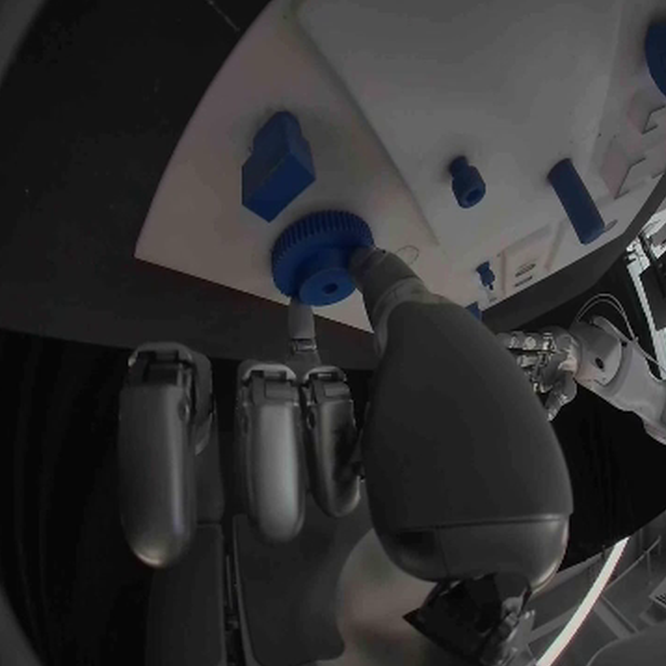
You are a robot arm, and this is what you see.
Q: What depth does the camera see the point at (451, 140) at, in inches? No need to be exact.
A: It's roughly 3 inches from the lens.
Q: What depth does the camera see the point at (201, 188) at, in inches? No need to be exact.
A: It's roughly 4 inches from the lens.
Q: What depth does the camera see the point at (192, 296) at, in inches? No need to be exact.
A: It's roughly 6 inches from the lens.
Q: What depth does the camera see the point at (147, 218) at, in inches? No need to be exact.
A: It's roughly 4 inches from the lens.
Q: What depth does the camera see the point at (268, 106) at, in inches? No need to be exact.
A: It's roughly 3 inches from the lens.
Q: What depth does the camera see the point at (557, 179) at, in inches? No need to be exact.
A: It's roughly 3 inches from the lens.
